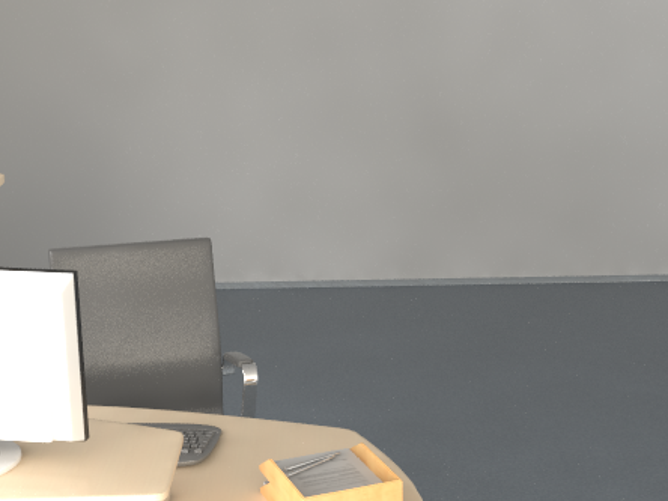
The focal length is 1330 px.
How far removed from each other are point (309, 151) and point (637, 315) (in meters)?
1.94

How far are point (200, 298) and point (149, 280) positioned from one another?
16 centimetres

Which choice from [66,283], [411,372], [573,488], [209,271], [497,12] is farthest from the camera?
[497,12]

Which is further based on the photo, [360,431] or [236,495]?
[360,431]

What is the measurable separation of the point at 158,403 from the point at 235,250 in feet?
10.6

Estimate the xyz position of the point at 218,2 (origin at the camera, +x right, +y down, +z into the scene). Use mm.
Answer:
(-593, -1288, 6991)

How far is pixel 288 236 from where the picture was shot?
731 centimetres

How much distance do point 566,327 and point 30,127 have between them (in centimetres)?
300

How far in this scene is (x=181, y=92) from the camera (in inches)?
280

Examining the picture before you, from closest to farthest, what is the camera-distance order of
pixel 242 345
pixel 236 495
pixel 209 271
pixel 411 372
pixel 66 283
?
pixel 66 283 < pixel 236 495 < pixel 209 271 < pixel 411 372 < pixel 242 345

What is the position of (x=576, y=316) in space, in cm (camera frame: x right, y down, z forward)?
(124, 34, 673)

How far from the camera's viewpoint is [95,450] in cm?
295

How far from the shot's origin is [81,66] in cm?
708

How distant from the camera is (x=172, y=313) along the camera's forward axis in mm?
4083

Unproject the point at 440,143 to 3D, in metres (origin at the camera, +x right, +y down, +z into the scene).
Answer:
(0.57, -0.58, 7.17)

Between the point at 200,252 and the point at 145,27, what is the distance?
10.4 ft

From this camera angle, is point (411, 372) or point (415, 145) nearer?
point (411, 372)

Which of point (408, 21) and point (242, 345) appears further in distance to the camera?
point (408, 21)

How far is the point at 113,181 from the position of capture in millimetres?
7236

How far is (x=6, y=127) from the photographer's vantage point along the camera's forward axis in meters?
7.17

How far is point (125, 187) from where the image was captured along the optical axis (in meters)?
7.24

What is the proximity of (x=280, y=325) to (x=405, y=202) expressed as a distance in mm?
1072

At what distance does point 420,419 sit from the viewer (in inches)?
214
